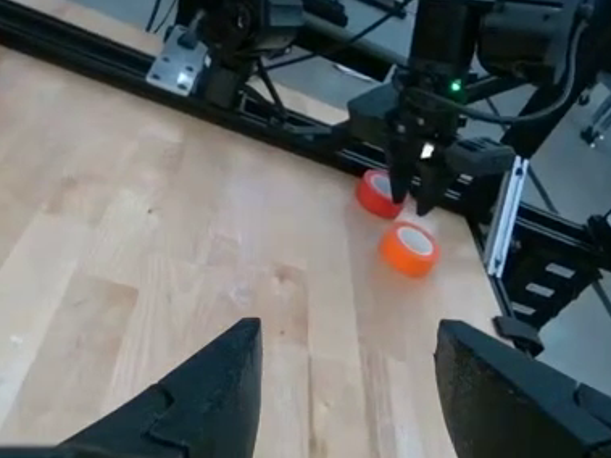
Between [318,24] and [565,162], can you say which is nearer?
[318,24]

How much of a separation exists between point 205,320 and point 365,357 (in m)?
0.139

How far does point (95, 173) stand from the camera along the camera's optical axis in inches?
18.55

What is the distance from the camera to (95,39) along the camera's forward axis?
61.3cm

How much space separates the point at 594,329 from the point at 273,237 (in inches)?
90.70

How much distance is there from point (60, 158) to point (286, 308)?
0.797 ft

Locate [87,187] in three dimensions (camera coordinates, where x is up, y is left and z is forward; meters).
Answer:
(0.036, 0.190, 0.454)

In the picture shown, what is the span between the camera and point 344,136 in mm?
639

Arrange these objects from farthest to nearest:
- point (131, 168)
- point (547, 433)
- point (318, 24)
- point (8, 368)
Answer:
point (318, 24), point (131, 168), point (8, 368), point (547, 433)

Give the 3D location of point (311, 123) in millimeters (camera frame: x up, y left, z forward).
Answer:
(136, -8, 682)

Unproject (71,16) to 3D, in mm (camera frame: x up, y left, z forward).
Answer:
(269, 298, 663)

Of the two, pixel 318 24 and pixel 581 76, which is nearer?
pixel 581 76

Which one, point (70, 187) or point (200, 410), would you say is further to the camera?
point (70, 187)

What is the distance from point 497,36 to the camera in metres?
0.428

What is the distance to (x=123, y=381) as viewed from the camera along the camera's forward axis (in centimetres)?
33.3

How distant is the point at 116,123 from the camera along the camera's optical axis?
54.1cm

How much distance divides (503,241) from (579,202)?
9.768 ft

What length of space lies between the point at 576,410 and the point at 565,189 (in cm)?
362.0

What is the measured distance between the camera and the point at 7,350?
31.7 centimetres

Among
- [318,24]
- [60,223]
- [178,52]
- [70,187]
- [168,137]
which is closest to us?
[60,223]

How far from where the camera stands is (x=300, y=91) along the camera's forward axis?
79.5 centimetres

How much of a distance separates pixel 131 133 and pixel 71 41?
15.9 centimetres

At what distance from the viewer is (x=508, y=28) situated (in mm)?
422
